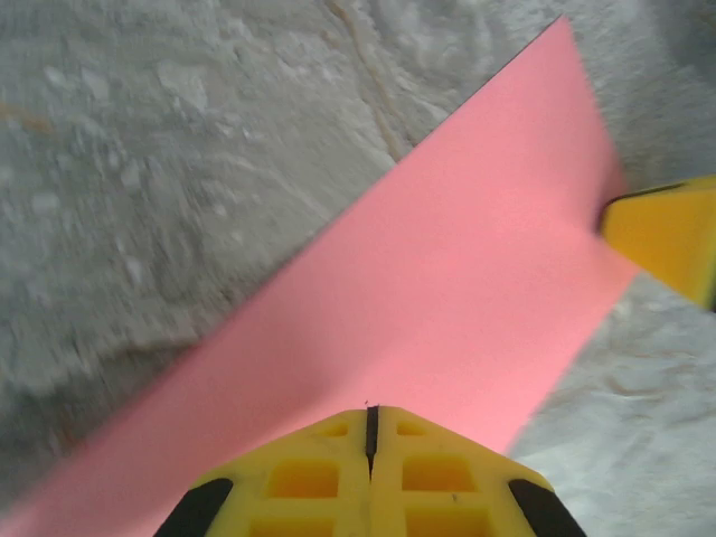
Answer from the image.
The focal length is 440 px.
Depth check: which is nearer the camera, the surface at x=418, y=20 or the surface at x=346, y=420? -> The surface at x=346, y=420
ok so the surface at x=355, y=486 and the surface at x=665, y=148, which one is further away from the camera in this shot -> The surface at x=665, y=148
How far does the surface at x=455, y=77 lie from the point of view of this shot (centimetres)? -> About 11.5 cm
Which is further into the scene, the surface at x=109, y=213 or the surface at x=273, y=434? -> The surface at x=273, y=434
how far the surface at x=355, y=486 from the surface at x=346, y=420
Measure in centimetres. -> About 2.2 cm
